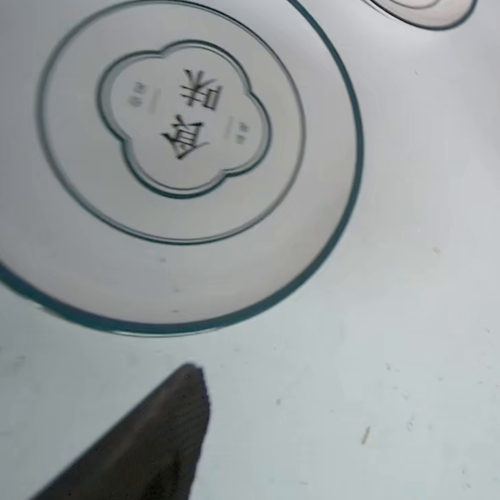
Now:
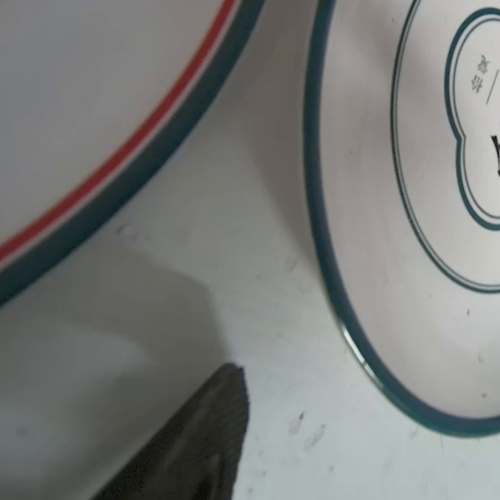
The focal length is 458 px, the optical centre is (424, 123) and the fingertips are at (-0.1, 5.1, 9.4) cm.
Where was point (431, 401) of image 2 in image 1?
[117, 316]
